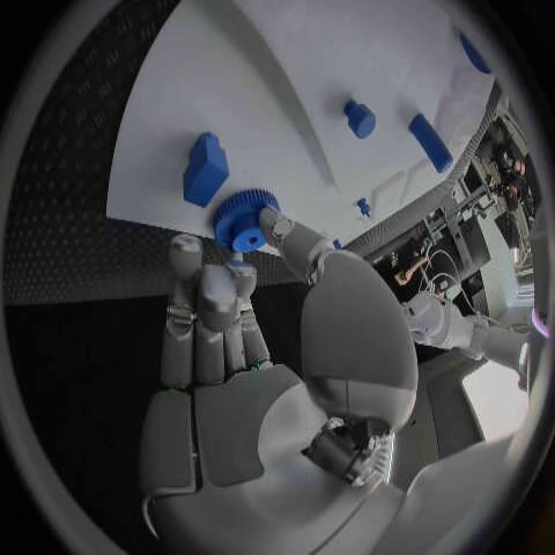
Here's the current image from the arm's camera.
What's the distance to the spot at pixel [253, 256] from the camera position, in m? 0.225 meters.
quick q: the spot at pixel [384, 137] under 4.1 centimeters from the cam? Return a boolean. False
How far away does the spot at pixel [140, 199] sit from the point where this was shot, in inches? 2.9 inches.
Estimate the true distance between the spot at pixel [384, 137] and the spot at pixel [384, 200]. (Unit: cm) 13.2 centimeters.
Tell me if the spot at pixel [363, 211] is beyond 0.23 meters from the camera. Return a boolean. False
